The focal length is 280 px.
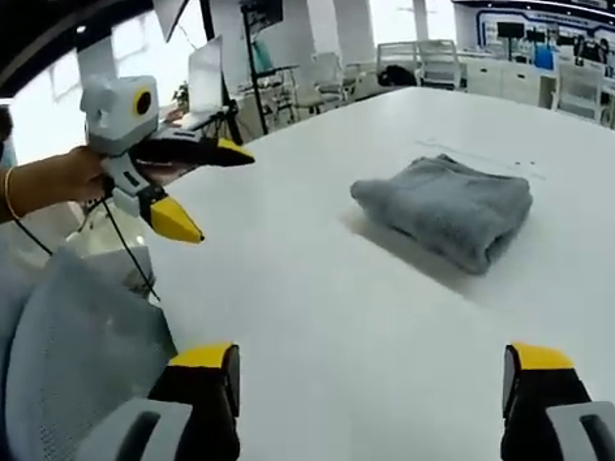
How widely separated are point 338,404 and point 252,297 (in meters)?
0.159

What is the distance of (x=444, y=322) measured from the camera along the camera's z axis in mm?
219

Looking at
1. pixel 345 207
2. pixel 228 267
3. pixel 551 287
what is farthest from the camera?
pixel 345 207

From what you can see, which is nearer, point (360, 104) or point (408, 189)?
point (408, 189)

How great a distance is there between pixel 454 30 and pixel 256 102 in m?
6.171

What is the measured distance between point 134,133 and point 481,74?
2981 mm

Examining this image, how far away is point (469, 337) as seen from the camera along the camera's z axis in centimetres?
19.8

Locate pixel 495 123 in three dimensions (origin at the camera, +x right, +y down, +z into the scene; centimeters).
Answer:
(49.1, -29.6, 57.8)

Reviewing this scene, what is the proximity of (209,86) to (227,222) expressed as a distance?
0.610 meters

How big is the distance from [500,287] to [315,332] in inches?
7.53

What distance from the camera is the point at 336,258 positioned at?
1.067 ft

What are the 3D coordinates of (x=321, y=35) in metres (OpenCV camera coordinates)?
(0.063, -3.283, 3.867)

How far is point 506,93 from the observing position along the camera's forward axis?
6.250 feet

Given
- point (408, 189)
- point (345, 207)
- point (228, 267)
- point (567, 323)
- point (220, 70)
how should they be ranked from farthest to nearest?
point (220, 70)
point (345, 207)
point (228, 267)
point (408, 189)
point (567, 323)

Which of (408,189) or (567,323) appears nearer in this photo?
(567,323)

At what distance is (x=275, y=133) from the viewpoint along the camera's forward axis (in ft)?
2.755

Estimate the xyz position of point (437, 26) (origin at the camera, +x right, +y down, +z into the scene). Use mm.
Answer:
(2781, -4903, 4722)

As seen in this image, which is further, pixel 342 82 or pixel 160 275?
pixel 342 82

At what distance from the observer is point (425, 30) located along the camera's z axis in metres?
4.694

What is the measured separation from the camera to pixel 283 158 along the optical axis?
63.7 cm

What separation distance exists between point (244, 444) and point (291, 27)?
217.77 inches

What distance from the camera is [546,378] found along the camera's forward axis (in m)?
0.054

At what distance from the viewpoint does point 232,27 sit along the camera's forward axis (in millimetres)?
3857
